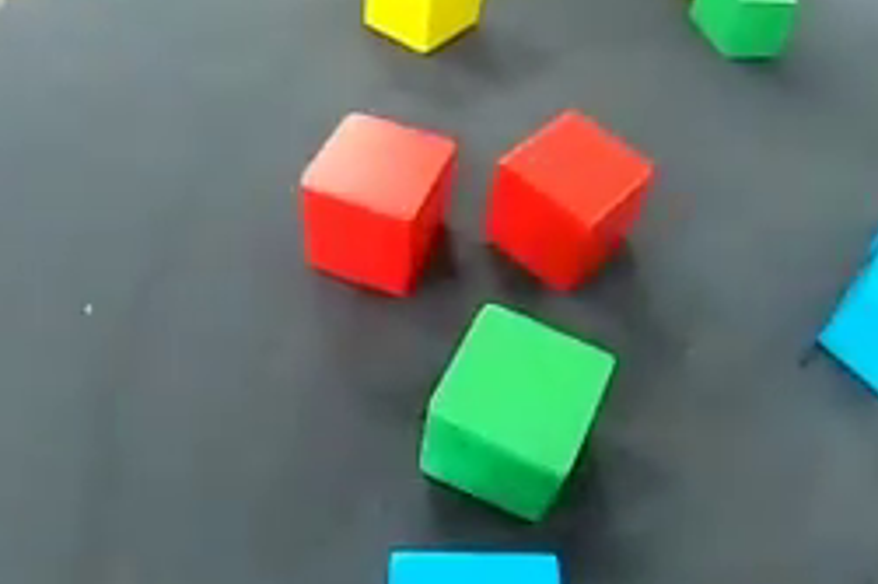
### I'd like to know the width of the green cube near 522,386.
Best guess: 30 mm.

### Tell me how far into the scene the red cube near 376,187 sits, measured from the camera.
Depth: 168 mm.

### Between the red cube near 376,187 and the green cube near 522,386, what's the distance?
About 60 mm.

